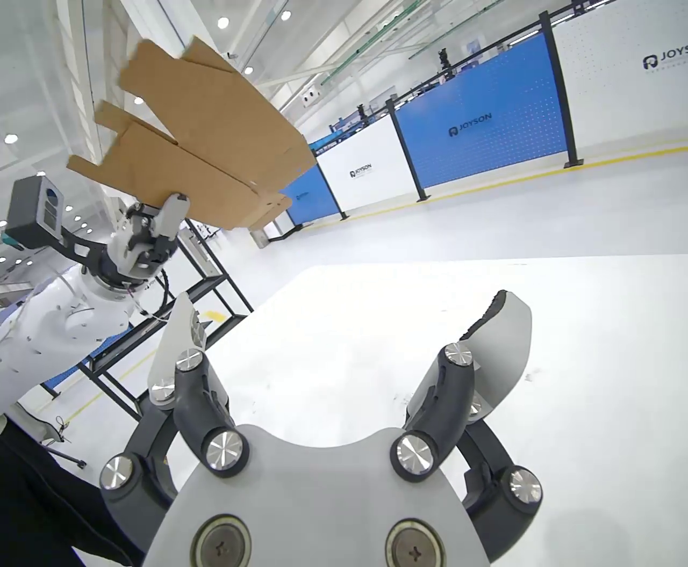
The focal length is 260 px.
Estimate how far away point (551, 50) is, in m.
1.762
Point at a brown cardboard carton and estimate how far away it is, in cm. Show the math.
Location: (213, 113)
Edge pixels: (142, 41), (286, 185)
Size in pixels = √((286 − 142)² + (185 − 41)²) = 204 px
Actual size ≈ 17.0 cm
Depth = focal length × actual size / size in pixels = 260 × 17.0 / 204 = 21.7 cm
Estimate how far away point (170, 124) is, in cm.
20.2
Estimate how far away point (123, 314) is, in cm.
35.1
